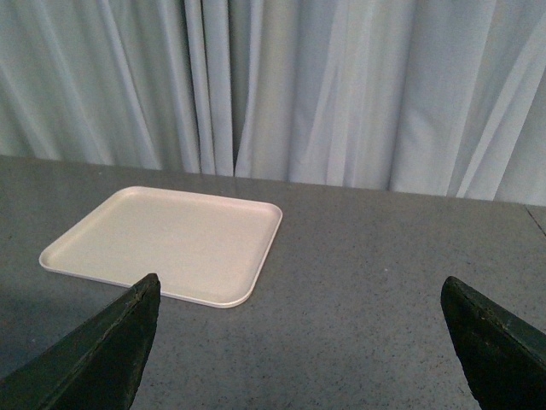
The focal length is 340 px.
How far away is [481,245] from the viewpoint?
49.1cm

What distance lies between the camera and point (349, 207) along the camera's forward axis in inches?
23.10

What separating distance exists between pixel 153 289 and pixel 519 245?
559 millimetres

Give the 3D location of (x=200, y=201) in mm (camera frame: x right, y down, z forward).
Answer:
(-129, -14, 605)

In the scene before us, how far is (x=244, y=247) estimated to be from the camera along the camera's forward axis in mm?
495

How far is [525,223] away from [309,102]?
1.300 feet

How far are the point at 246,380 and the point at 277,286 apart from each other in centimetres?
12.7

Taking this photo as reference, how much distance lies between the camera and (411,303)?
401 millimetres

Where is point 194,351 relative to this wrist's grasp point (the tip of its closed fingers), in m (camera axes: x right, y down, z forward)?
(-0.089, 0.125, 0.250)

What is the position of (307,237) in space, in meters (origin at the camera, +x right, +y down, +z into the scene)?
(0.052, 0.042, 0.514)

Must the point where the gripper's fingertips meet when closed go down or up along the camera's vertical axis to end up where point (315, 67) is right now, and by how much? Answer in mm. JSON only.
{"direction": "up", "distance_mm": 239}

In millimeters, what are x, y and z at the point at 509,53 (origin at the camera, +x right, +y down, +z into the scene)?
(312, -206, 444)

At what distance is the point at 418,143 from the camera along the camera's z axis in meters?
0.548

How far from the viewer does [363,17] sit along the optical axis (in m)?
0.467

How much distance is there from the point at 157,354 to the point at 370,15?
50.5 centimetres

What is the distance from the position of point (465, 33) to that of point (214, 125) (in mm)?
415

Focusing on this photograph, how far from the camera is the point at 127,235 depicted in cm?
52.4

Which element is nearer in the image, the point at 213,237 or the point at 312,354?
the point at 312,354

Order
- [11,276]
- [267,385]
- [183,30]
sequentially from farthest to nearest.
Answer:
[183,30]
[11,276]
[267,385]

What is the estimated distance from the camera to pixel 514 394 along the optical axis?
7.3 cm

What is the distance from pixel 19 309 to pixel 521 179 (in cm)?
74.6

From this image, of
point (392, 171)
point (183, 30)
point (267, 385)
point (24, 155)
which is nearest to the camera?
point (267, 385)

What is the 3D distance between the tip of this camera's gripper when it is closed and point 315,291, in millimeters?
332

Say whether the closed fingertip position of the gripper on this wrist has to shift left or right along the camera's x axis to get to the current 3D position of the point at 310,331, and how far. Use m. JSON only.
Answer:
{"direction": "right", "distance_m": 0.033}

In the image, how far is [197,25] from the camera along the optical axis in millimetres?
527

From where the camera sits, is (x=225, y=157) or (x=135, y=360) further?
(x=225, y=157)

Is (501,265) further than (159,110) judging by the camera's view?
No
